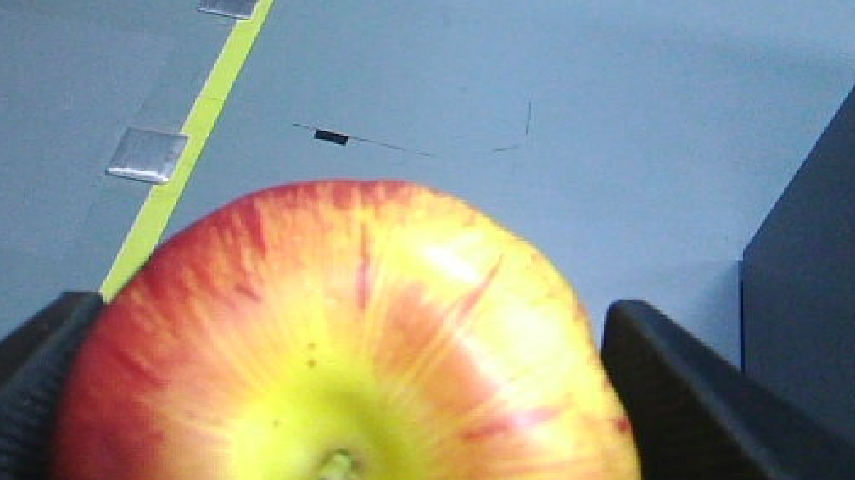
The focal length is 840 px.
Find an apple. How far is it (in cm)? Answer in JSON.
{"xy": [345, 385], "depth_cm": 9.9}
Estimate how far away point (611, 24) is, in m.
1.73
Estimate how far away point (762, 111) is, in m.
1.58
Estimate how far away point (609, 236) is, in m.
1.42
